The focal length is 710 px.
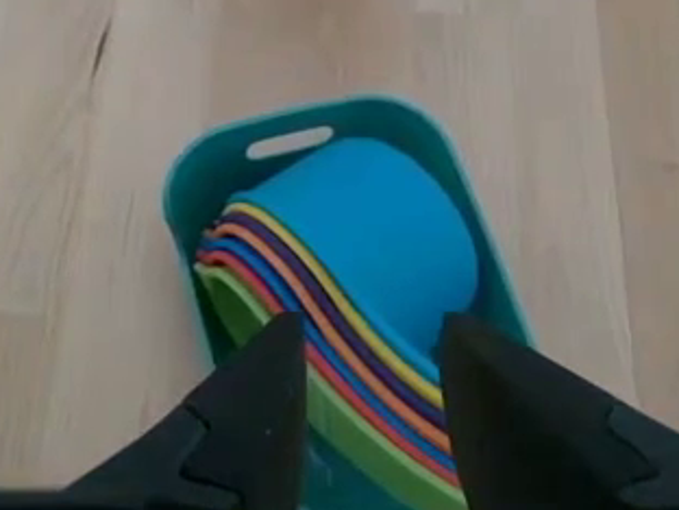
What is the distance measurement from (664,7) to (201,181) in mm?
264

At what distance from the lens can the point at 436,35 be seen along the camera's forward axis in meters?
0.337

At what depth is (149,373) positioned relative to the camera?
27.2 cm

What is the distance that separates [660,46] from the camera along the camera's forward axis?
35.2 cm

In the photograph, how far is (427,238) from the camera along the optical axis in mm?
223

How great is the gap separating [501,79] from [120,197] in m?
0.184

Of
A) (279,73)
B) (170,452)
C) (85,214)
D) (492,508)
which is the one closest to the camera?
(170,452)

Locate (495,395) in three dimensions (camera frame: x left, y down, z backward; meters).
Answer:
(-0.019, 0.017, -0.087)

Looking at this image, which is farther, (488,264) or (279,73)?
(279,73)

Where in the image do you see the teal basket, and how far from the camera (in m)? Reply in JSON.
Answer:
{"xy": [275, 134], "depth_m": 0.253}

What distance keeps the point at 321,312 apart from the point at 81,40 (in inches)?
7.54

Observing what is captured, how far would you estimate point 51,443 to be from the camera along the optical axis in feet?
0.851

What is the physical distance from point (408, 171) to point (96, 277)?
135 mm

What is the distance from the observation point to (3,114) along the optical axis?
295 mm

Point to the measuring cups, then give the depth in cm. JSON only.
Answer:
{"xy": [353, 269], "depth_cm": 20.8}

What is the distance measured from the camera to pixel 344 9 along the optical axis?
13.17 inches

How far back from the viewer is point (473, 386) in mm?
95

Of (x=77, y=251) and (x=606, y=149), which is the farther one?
(x=606, y=149)

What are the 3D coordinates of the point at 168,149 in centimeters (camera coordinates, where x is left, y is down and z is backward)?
(7.4, -4.6, -30.1)
